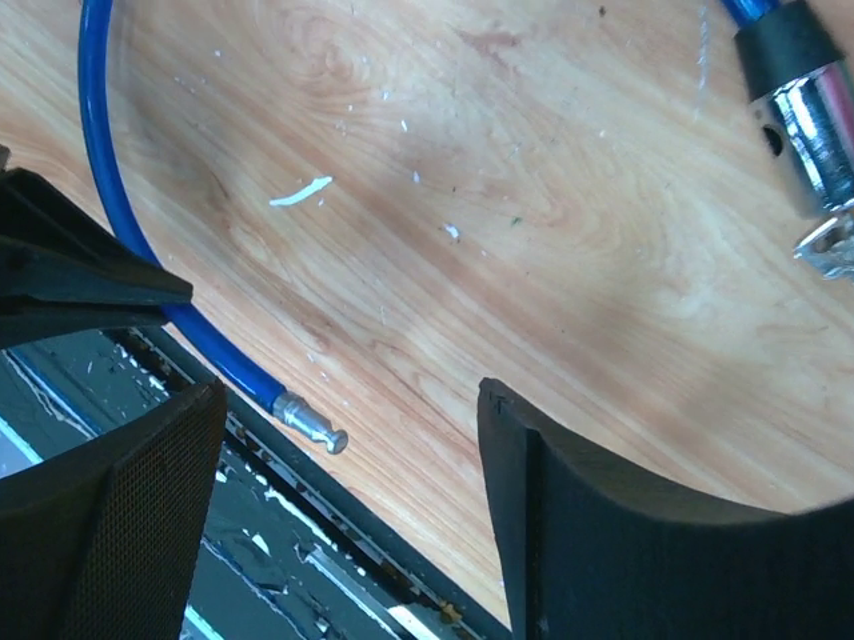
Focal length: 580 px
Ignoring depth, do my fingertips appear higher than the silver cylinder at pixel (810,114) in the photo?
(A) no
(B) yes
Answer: A
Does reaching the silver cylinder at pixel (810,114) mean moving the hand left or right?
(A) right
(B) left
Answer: A
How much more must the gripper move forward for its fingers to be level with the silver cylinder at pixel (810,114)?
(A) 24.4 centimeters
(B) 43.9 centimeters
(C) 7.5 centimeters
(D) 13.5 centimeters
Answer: C
